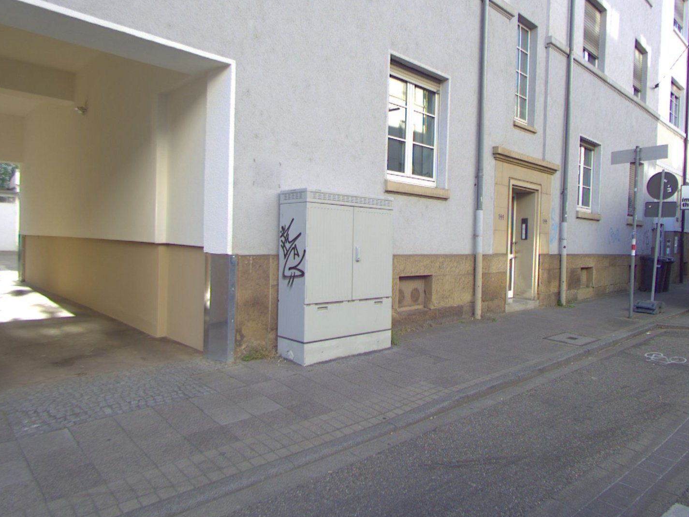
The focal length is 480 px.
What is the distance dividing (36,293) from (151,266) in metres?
5.15

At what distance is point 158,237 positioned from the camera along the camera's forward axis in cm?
622

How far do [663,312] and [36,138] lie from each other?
566 inches

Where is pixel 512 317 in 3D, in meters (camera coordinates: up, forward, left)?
(-1.00, 8.47, -2.97)

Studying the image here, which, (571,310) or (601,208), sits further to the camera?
(601,208)

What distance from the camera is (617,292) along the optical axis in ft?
42.5

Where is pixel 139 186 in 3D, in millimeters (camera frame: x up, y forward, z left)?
(958, 6599, 2819)

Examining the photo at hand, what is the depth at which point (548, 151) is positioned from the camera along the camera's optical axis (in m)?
10.1

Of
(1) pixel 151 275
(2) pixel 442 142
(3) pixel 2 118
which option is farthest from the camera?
(3) pixel 2 118

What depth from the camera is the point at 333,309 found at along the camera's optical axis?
5.38 metres

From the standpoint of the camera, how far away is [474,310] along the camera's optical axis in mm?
8346

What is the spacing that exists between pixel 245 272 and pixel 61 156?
673 centimetres

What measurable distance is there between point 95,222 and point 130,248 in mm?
1482

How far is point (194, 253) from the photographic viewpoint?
583 centimetres

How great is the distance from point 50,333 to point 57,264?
15.4ft

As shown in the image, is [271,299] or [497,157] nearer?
[271,299]

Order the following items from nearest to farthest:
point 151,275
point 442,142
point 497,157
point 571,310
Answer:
point 151,275 → point 442,142 → point 497,157 → point 571,310

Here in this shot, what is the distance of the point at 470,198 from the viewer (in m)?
8.19

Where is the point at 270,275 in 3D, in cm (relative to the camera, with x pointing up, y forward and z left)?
(-18, 541, 84)

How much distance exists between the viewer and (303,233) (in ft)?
16.9

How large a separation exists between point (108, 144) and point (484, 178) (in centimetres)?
624

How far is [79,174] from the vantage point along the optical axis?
873 cm

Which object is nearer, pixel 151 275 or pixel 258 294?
pixel 258 294
